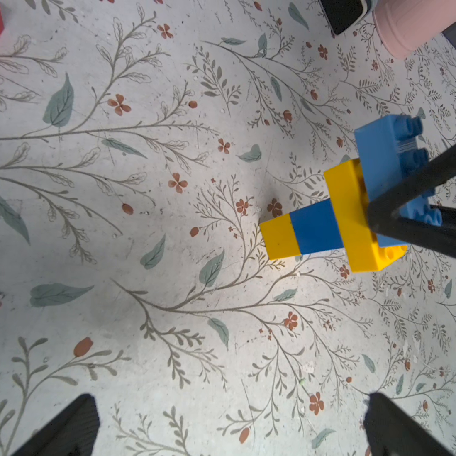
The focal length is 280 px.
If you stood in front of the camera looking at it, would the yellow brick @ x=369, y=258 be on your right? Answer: no
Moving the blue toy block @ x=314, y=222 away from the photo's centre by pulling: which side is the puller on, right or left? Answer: right
